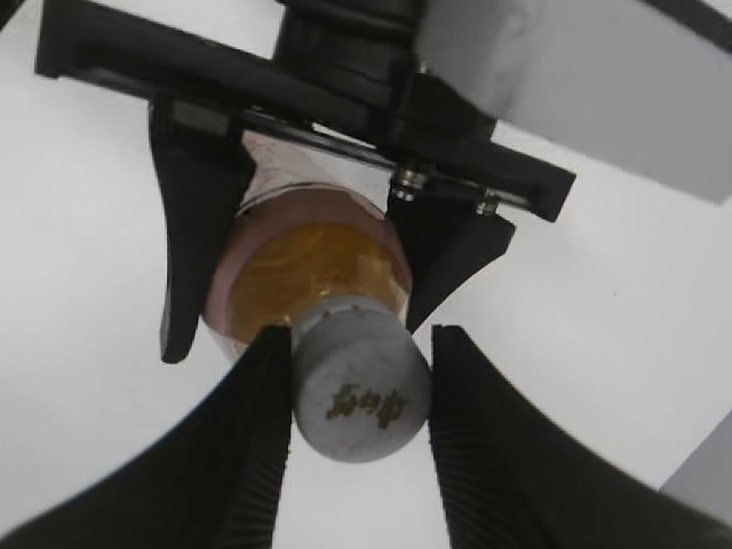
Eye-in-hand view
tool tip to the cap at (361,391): 0.013 m.
